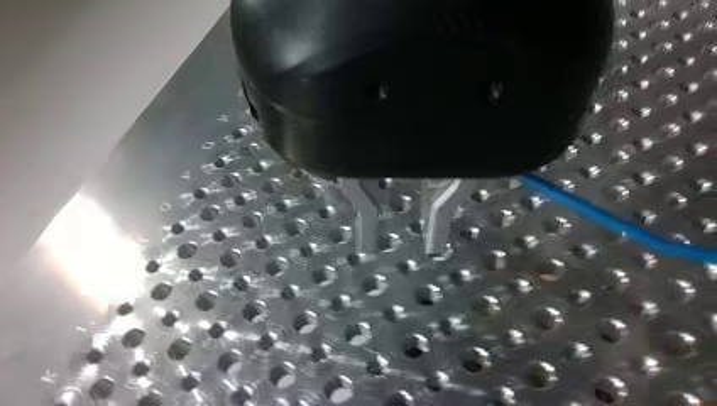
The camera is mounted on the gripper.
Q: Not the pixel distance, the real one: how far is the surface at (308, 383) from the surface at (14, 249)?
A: Around 15.3 centimeters
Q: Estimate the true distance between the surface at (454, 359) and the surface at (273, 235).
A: Around 8.9 centimeters
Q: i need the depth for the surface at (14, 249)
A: Around 22.7 centimeters
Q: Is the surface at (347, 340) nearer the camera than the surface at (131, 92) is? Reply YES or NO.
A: YES
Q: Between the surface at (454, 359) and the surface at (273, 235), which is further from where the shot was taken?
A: The surface at (273, 235)
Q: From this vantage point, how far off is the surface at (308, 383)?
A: Around 17.0 centimeters
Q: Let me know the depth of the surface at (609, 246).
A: Around 18.7 centimeters
